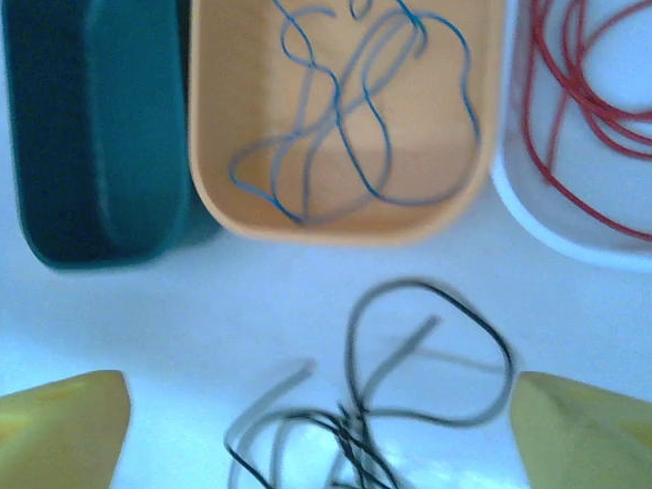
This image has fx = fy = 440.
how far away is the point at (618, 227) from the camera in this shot 21cm.
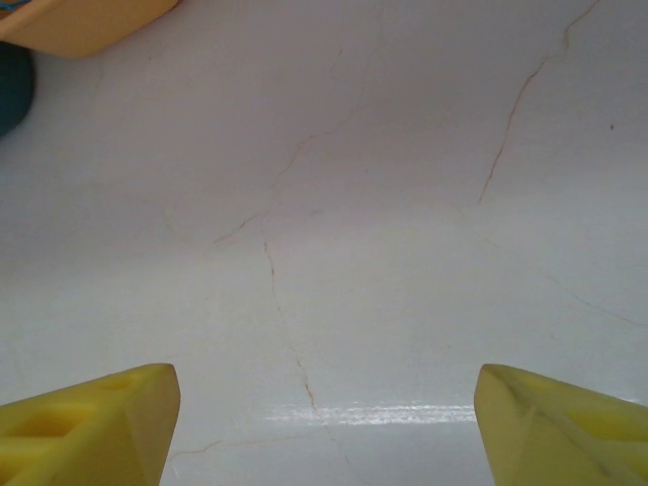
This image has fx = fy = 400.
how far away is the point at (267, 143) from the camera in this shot 24cm.
